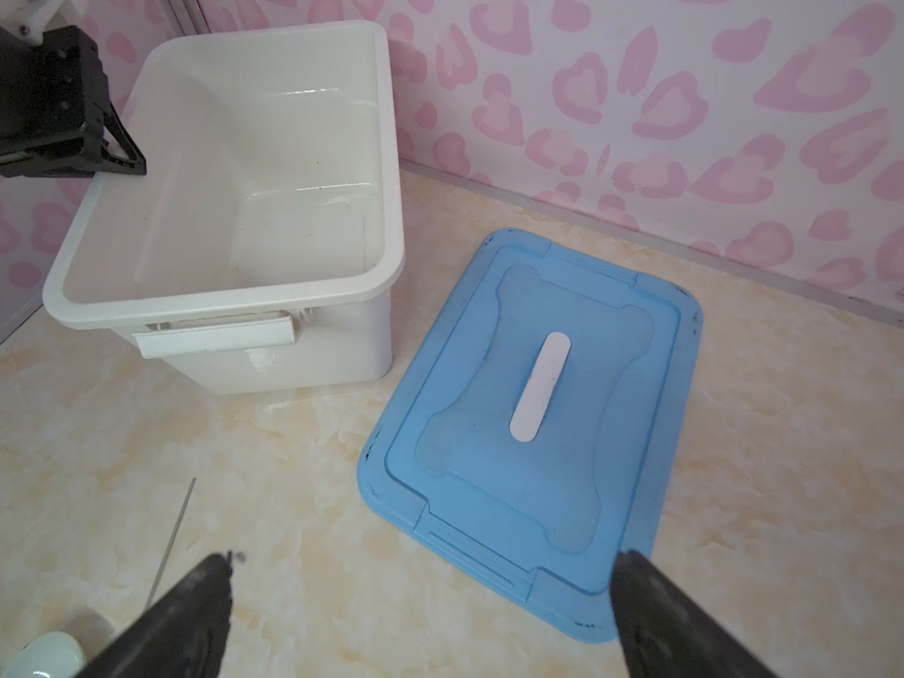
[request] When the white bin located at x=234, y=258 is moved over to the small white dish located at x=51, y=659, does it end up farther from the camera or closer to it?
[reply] closer
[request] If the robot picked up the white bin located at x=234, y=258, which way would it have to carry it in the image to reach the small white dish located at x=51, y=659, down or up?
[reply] down
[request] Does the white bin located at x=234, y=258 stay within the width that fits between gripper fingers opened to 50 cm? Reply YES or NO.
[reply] YES
